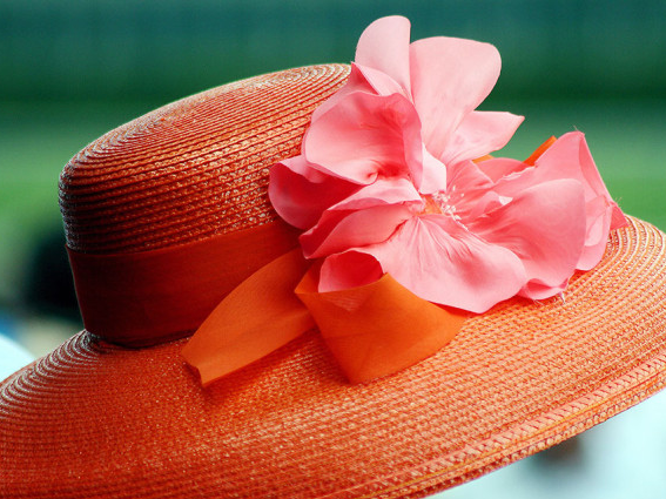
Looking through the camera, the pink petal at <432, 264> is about 0.581 m away.
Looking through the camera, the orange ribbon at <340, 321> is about 0.566 m away.
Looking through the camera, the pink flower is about 0.575 m away.
